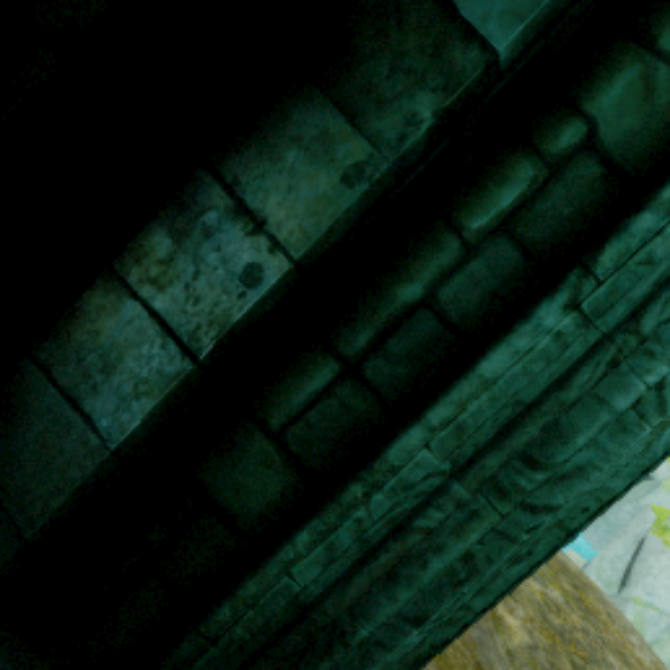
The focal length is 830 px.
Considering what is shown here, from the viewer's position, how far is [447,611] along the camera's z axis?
2339 millimetres

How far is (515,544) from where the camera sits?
7.46 feet

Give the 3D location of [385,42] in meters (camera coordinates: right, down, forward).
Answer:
(0.13, -0.68, 2.06)

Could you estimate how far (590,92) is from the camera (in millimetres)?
2040

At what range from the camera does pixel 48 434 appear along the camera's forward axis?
2292 mm

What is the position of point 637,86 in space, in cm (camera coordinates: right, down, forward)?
(73, -59, 201)

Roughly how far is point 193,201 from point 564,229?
3.06ft

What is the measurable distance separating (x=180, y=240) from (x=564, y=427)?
1.11 meters

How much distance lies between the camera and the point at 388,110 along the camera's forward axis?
2053 mm

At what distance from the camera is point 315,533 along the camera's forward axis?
216 centimetres

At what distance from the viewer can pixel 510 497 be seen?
219cm

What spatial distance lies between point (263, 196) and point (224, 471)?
74 cm

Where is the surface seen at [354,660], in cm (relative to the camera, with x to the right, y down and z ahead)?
(6, 98, 240)

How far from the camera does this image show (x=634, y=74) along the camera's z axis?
2.02 meters

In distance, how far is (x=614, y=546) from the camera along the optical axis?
118ft
